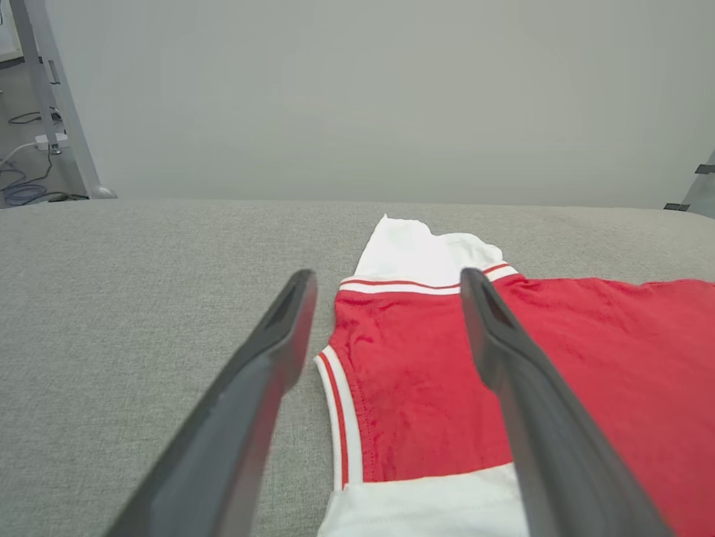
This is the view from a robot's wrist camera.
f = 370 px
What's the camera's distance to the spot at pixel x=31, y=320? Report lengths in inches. 10.4 inches
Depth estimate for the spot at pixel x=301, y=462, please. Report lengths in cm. 20.2 centimetres
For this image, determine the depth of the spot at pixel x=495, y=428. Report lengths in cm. 22.1 centimetres
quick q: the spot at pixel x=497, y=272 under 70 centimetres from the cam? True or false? True
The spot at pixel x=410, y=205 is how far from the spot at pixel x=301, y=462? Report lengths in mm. 343 millimetres
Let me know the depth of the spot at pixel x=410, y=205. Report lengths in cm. 47.0 centimetres
